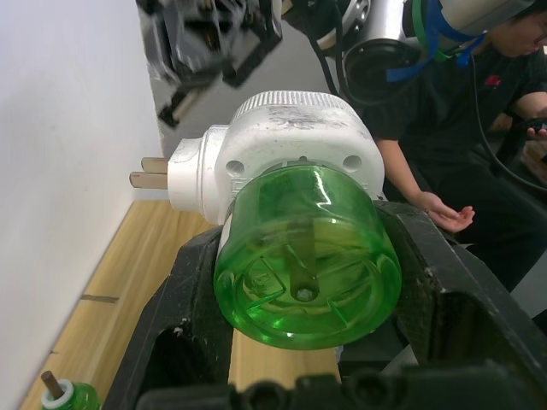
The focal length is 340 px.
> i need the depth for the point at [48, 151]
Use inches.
13.9 inches.
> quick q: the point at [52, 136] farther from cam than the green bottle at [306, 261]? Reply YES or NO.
YES.
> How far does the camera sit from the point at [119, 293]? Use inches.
14.4 inches.
